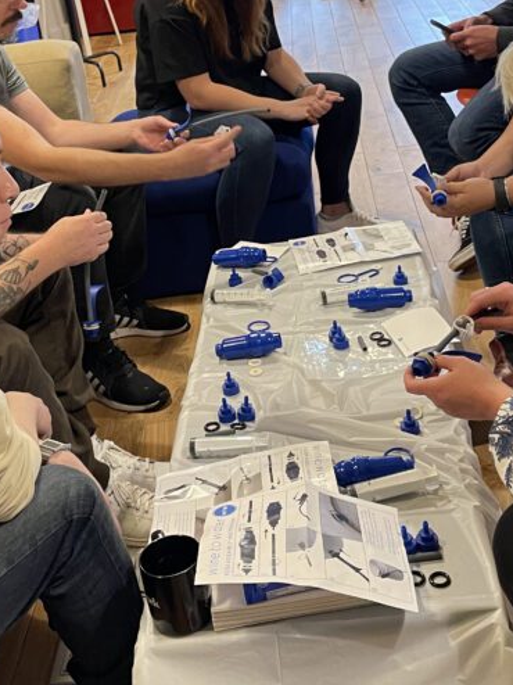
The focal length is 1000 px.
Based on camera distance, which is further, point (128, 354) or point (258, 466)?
point (128, 354)

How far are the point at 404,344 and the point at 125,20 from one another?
5668 millimetres

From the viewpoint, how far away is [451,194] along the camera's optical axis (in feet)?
7.46

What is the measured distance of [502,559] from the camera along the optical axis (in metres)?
1.38

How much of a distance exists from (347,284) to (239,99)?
1.16 m

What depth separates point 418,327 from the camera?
6.30 feet

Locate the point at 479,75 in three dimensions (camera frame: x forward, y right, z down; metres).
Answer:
(3.15, 0.72, -0.86)

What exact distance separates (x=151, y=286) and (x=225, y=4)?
3.06 ft

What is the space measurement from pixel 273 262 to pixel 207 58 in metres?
1.12

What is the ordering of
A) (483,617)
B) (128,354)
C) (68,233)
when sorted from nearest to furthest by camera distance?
(483,617), (68,233), (128,354)

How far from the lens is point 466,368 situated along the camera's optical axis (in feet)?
4.89

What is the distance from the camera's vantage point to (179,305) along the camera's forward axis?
318 centimetres

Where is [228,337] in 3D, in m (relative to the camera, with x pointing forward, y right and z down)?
(1.99, -0.06, -0.01)

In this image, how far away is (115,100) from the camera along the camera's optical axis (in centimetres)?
540

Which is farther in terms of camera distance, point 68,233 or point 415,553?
point 68,233

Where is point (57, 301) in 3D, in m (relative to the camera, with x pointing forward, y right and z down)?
(2.27, -0.45, -0.10)

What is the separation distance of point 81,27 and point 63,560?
5474 millimetres

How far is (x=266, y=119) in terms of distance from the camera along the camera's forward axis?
3105mm

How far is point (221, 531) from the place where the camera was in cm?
143

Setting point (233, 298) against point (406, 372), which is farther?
point (233, 298)

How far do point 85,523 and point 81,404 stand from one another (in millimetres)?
873

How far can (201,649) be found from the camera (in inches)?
54.2

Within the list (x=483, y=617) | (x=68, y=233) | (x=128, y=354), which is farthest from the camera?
(x=128, y=354)
